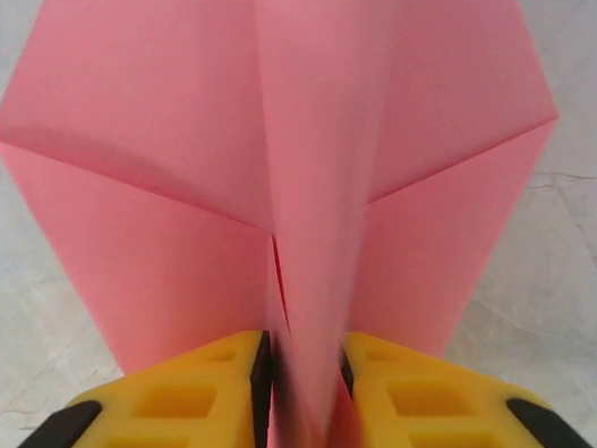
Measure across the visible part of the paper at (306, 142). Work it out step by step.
Actual span ≈ 9.8 cm
Endpoints: (37, 18), (499, 231)
Span in pixels = √((499 - 37)² + (231 - 18)²) = 509 px
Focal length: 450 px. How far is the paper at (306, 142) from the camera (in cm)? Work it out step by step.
Depth = focal length × actual span / span in pixels = 450 × 9.8 / 509 = 8.7 cm
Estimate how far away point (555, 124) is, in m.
0.079
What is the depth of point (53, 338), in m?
0.102
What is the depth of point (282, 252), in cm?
8.5
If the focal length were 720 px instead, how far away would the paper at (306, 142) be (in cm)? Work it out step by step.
Depth = focal length × actual span / span in pixels = 720 × 9.8 / 509 = 13.9 cm
